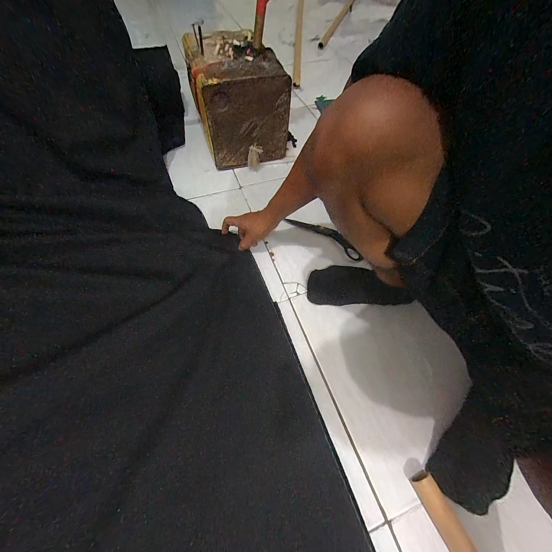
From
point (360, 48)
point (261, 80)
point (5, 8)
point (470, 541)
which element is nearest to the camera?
point (470, 541)

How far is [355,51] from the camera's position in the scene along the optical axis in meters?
1.54

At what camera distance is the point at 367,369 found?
488 millimetres

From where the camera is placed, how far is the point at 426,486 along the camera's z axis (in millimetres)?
395

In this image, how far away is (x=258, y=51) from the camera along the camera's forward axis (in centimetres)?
64.4

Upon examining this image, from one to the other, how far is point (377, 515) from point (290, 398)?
0.21 meters

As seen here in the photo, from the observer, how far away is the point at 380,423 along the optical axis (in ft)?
1.45

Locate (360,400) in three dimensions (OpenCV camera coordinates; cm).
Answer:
(15.8, 23.3, 45.9)

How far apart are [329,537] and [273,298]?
0.40 meters

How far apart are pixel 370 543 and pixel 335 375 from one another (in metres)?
0.23

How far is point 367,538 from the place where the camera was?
0.36 meters

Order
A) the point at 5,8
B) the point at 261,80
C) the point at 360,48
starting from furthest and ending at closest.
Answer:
the point at 360,48
the point at 261,80
the point at 5,8

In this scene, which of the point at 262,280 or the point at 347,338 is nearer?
the point at 347,338

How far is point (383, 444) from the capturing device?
424mm

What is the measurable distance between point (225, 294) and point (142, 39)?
53.07 inches

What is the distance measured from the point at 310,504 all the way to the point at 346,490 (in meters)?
0.06

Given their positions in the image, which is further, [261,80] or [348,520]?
[261,80]

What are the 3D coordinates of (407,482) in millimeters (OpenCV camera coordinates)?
(214, 337, 398)

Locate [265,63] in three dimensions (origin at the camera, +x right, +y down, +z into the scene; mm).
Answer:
(-28, -562, 647)

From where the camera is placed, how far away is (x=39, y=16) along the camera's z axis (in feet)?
1.46

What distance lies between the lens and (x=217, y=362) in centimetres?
49.1

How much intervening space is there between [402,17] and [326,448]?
570 mm

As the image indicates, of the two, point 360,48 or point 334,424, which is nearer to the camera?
point 334,424
